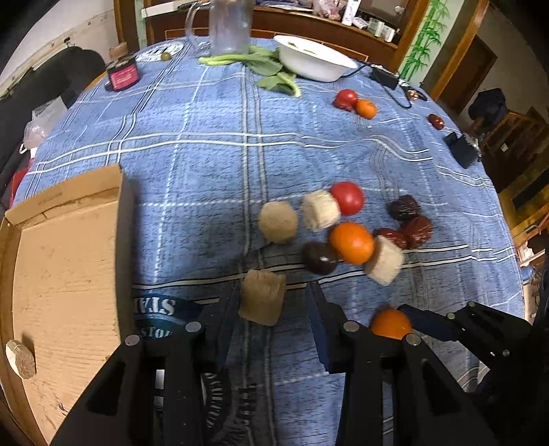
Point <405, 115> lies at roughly 10.0 inches from the camera.
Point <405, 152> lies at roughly 9.5 inches from the camera.
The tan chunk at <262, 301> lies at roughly 4.3 inches from the camera.
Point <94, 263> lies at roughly 4.8 inches from the camera.
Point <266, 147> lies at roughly 7.9 inches from the camera.
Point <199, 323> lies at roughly 3.1 inches from the camera.
